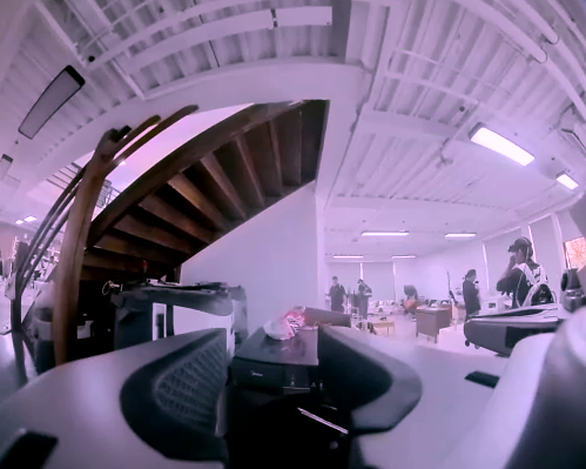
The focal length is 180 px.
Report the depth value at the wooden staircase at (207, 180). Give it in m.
1.41 meters.
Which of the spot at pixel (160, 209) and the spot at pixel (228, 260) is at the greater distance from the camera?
The spot at pixel (228, 260).
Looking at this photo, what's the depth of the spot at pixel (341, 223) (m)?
4.30 meters.
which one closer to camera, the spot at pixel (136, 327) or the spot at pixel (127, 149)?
The spot at pixel (136, 327).
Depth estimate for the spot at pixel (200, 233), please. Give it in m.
1.98 meters.
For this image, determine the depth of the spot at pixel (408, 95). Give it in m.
1.31 meters.
